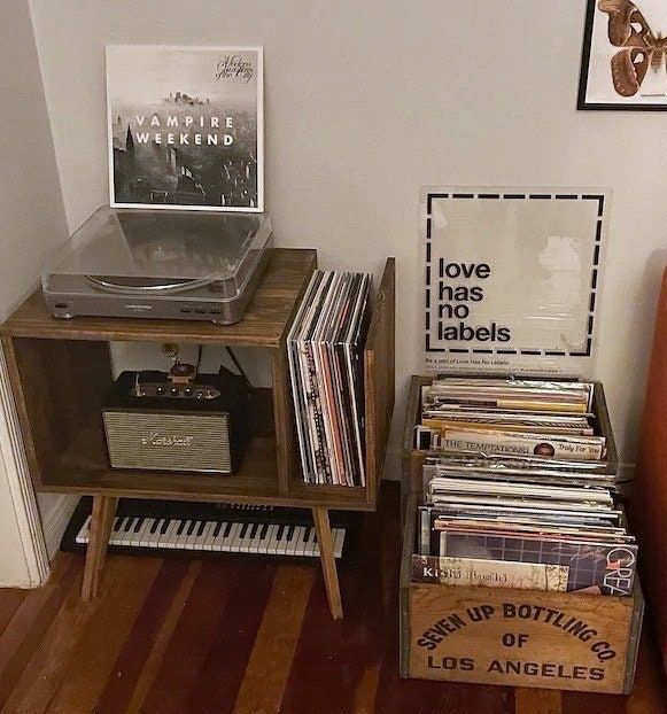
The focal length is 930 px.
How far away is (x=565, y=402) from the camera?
1.86 m

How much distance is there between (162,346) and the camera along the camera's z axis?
201 centimetres

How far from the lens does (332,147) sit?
5.95 feet

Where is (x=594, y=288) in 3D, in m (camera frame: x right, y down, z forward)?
(0.52, -0.14, 1.88)

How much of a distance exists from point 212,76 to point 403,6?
380 mm

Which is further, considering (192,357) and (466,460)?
(192,357)

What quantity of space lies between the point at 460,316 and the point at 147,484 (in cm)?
72

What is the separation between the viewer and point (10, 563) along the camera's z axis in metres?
1.89

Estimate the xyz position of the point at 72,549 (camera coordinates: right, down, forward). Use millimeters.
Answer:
(-550, 406, 1969)

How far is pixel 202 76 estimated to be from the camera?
178 centimetres

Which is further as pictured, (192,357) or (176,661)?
(192,357)

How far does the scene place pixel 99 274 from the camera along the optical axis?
162cm

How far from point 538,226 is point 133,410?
2.81 ft

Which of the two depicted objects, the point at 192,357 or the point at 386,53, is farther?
the point at 192,357

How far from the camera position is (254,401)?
1.99m

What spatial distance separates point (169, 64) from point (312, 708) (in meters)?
1.21

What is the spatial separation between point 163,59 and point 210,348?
610 mm

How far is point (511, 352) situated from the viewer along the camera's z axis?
6.40ft

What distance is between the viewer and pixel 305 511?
1.94m

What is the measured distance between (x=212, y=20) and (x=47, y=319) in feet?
2.09

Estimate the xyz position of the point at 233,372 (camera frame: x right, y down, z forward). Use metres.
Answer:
(-0.22, 0.03, 2.06)
